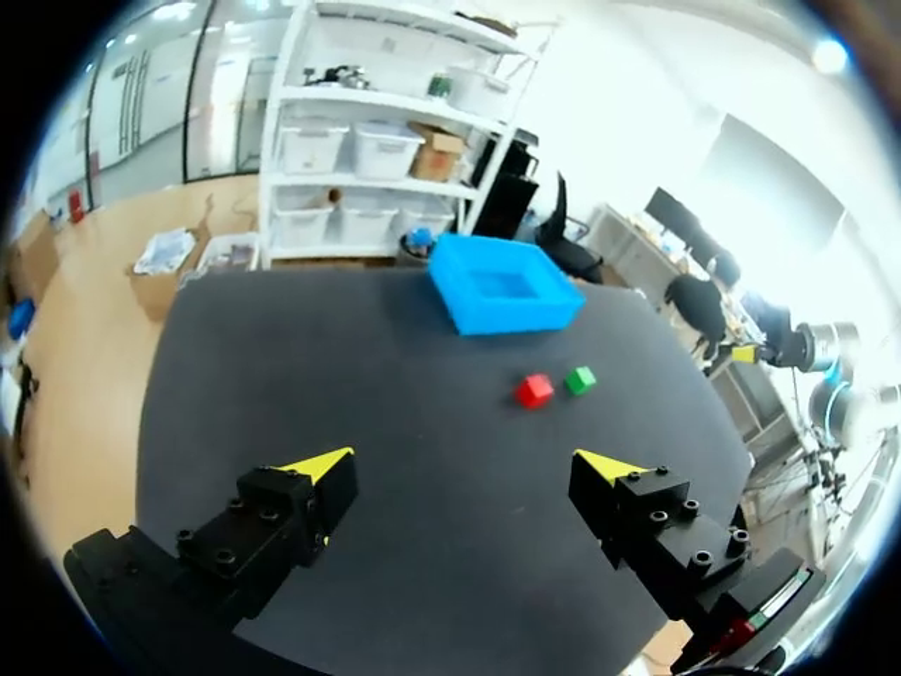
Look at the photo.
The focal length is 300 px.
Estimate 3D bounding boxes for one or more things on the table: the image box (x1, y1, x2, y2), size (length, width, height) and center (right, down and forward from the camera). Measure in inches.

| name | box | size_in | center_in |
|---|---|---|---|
| red cube | [515, 375, 553, 408] | [1.4, 1.3, 1.1] | [4.2, 2.8, 14.5] |

